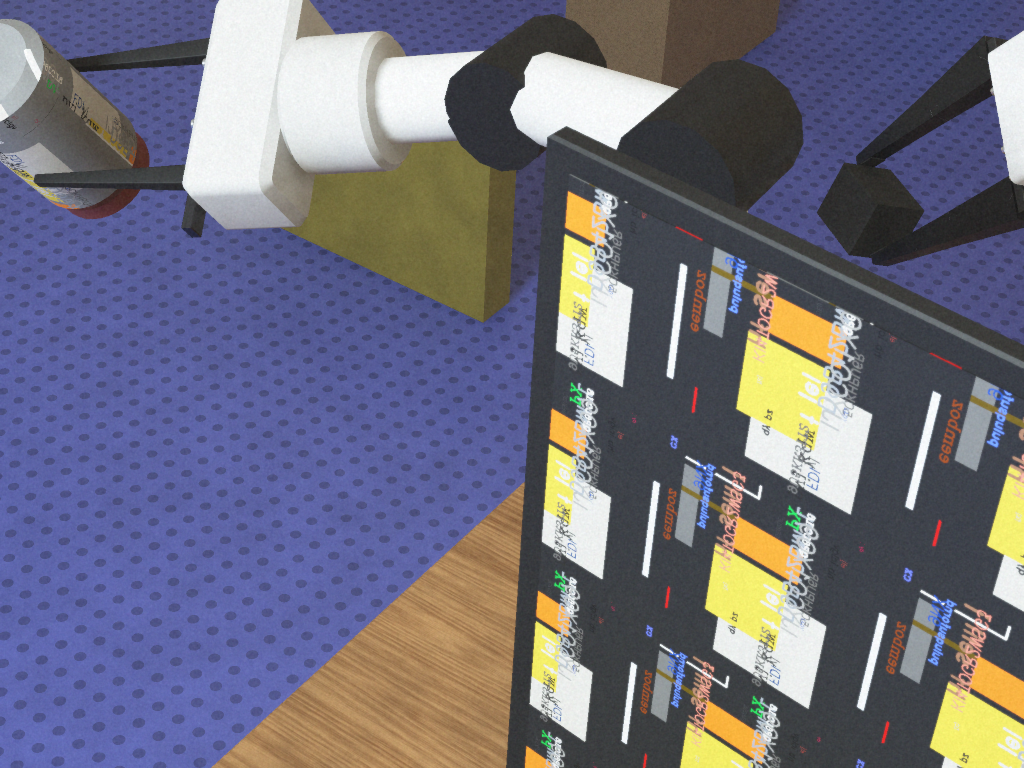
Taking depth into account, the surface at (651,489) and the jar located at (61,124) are 19.6 in apart.
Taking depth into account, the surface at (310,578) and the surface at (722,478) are 61.4 in apart.
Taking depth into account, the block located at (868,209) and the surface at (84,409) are 55.1 in apart.
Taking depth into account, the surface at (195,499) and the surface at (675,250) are 67.0 in apart.
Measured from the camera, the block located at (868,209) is 42.0 in away.
